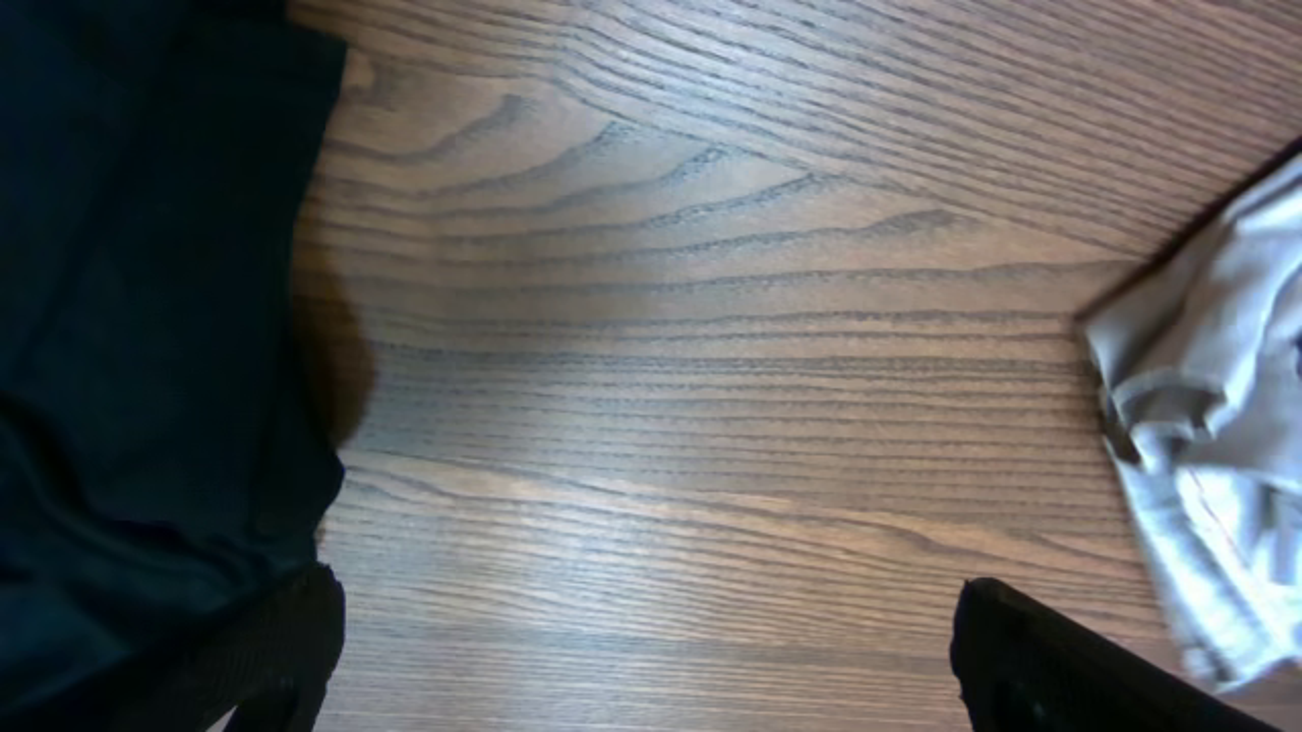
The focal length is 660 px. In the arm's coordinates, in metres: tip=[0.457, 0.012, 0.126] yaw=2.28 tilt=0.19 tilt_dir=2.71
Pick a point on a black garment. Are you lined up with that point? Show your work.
Black garment: pixel (169, 464)
Where the gripper would land: (580, 324)
Offset right in the picture ≈ -0.114 m
Offset up in the picture ≈ -0.025 m
Picture right, in the arm's axes = (cos(yaw), sin(yaw)) = (cos(2.28), sin(2.28)) = (-0.651, 0.759)
Picture up, in the arm's axes = (-sin(yaw), cos(yaw)) = (-0.759, -0.651)
Move = offset right · picture right + offset up · picture up = -0.114 · (-0.651, 0.759) + (-0.025) · (-0.759, -0.651) = (0.093, -0.070) m
New position = tip + move = (0.457, 0.012) + (0.093, -0.070) = (0.550, -0.058) m
Length of the move = √(0.093² + (-0.070)²) = 0.116 m
Lined up (within 0.02 m)? 0.116 ≥ 0.02, so no
